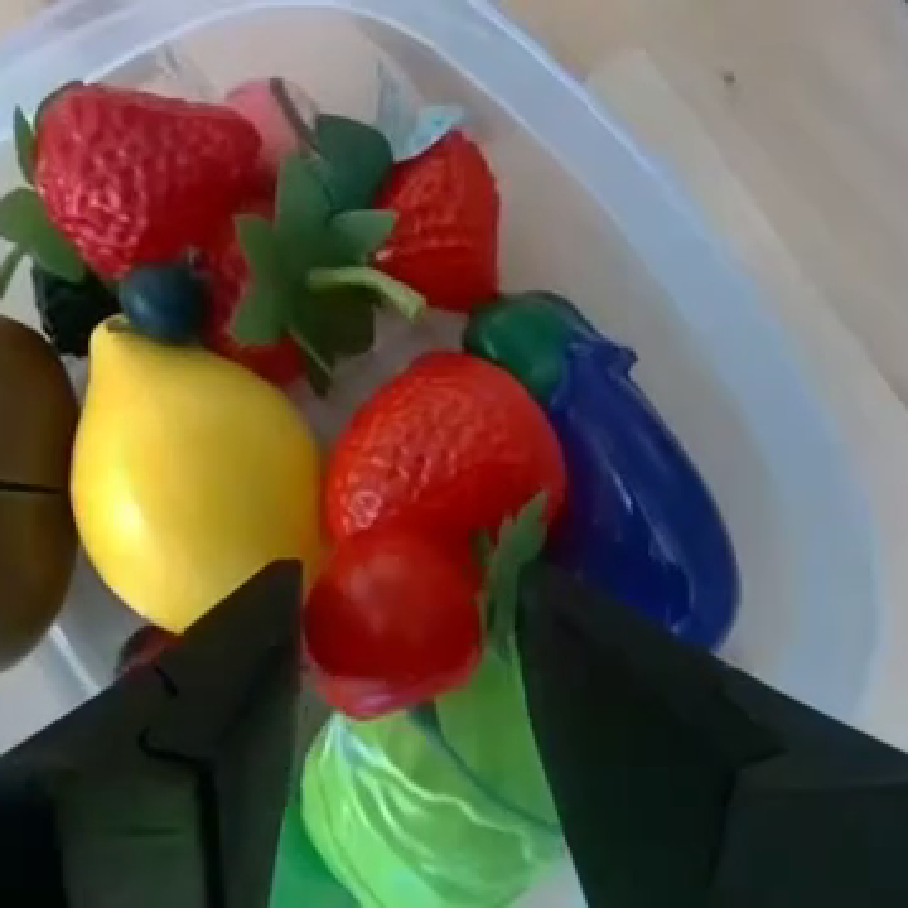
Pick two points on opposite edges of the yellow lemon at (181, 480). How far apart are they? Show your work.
Actual size ≈ 3.8 cm
Edges: (74, 464), (319, 502)
Apparent size = √((319 - 74)² + (502 - 464)²) = 248 px
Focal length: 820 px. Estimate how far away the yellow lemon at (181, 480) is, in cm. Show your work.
Distance from the camera = focal length · actual size / apparent size = 820 · 3.8 / 248 = 12.6 cm
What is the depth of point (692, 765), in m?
0.065
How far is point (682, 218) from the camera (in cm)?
16.0
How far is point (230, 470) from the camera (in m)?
0.125
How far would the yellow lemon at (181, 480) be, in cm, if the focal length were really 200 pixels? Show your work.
Distance from the camera = focal length · actual size / apparent size = 200 · 3.8 / 248 = 3.1 cm
